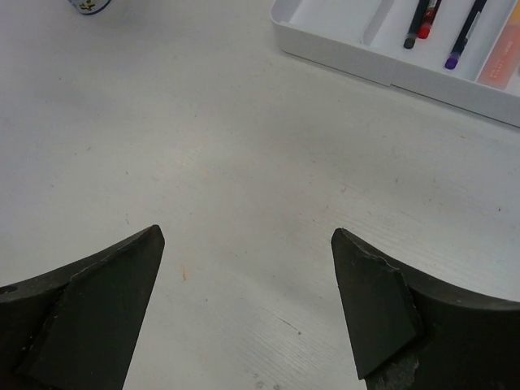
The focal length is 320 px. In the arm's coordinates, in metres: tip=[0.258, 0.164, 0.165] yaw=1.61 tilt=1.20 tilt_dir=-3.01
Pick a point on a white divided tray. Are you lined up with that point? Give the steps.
White divided tray: at (378, 56)
Spot straight below the gripper: (294, 266)
Gap right in the picture ≈ 0.086 m
Gap up in the picture ≈ 0.174 m
Picture right, in the arm's axes = (cos(yaw), sin(yaw)) = (cos(1.61), sin(1.61)) = (-0.039, 0.999)
Picture up, in the arm's axes = (-sin(yaw), cos(yaw)) = (-0.999, -0.039)
Move = gap right × picture right + gap up × picture up = 0.086 × (-0.039, 0.999) + 0.174 × (-0.999, -0.039) = (-0.177, 0.079) m
Target = tip + move = (0.258, 0.164) + (-0.177, 0.079) = (0.081, 0.243) m
Length of the move = √((-0.177)² + 0.079²) = 0.194 m
Lined up (within 0.02 m)? 0.194 ≥ 0.02, so no
